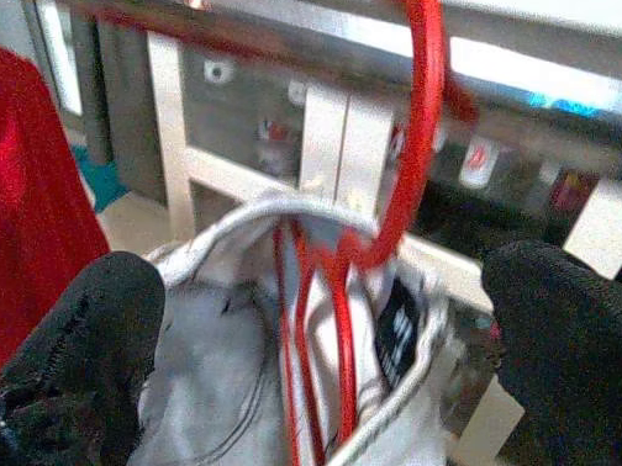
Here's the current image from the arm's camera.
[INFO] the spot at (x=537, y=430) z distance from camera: 87 millimeters
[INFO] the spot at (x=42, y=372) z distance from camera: 62 millimeters
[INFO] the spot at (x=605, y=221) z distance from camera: 537 millimeters
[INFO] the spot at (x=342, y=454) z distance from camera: 120 millimeters
